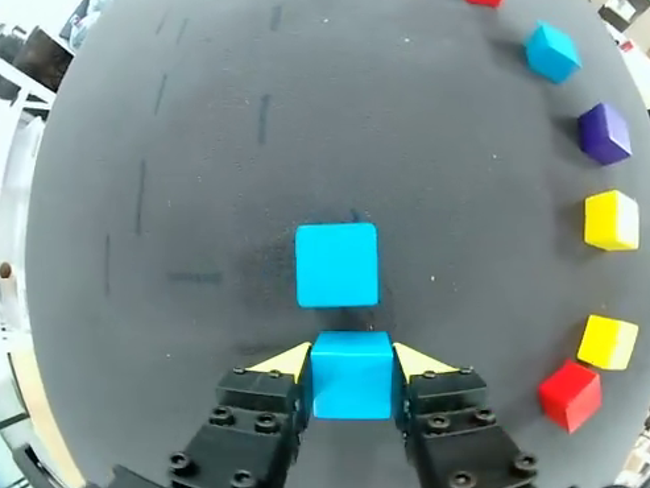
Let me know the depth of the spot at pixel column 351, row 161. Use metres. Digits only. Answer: 0.135
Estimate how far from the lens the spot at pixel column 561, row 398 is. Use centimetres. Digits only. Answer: 9.4
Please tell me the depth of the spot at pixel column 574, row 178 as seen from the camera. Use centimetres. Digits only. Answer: 12.1
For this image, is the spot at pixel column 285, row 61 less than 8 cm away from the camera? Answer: no
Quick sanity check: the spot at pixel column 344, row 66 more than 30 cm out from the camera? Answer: no
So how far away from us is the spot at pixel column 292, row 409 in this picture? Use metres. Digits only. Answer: 0.072
